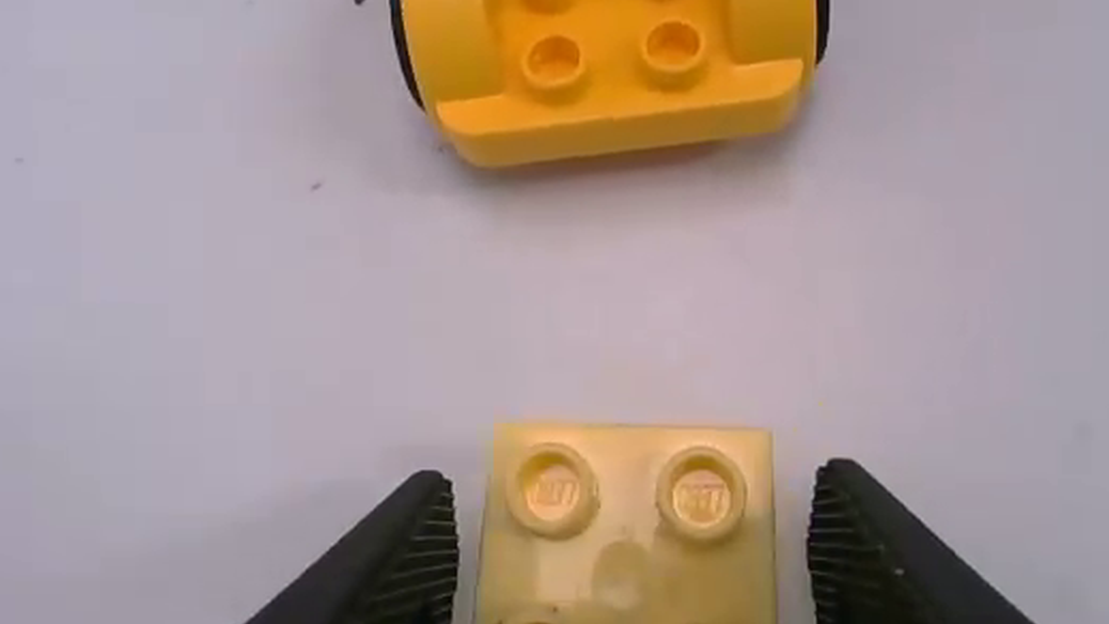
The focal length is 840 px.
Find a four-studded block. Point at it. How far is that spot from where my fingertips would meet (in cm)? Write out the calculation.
Where the fingertips would meet: pixel (635, 511), depth ≈ 9.5 cm
Four-studded block: pixel (627, 565), depth ≈ 8.5 cm
Forward = object depth - fingertip depth = 8.5 - 9.5 = -1.0 cm
Right of the fingertips ≈ -0.1 cm
Down from the fingertips ≈ 0.2 cm
Distance = √(forward² + right² + down²) = √((-1.0)² + (-0.1)² + 0.2²) = 1.0 cm
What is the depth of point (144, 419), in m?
0.118
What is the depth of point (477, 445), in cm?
11.3
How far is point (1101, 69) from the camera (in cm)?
13.0
